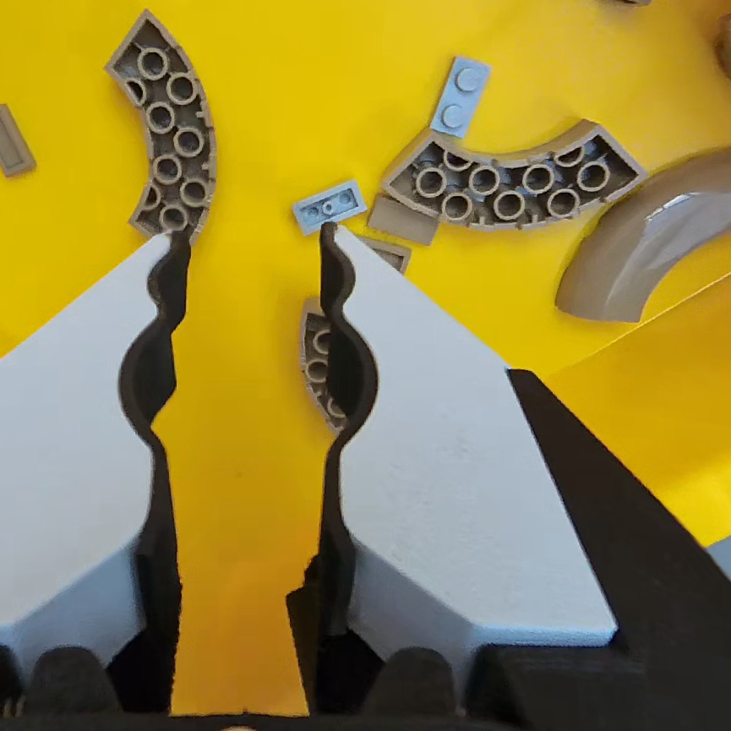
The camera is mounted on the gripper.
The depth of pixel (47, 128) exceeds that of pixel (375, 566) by 7.5 centimeters.
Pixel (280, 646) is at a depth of 17.9 centimeters.
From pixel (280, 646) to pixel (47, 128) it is 14.1 centimeters.
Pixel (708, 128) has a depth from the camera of 15.8 centimeters.
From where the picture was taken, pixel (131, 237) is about 16.1 centimeters away.
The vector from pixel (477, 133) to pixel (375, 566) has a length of 11.3 centimeters.
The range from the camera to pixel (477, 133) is 15.5 centimeters.
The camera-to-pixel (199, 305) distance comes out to 16.9 centimeters.
